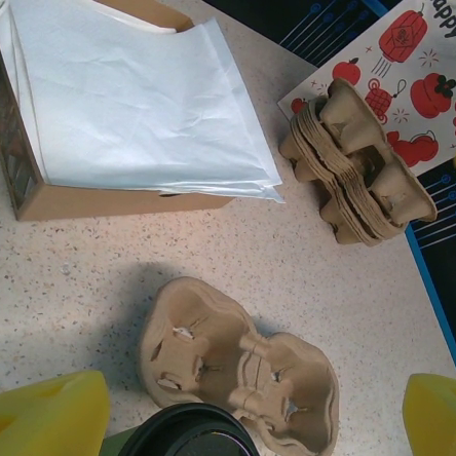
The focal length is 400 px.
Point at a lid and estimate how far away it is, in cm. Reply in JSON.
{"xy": [186, 454], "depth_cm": 18.1}
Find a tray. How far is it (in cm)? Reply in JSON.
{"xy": [239, 359], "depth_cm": 32.8}
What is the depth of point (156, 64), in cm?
39.8
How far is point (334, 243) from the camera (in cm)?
57.8
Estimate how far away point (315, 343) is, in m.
0.464
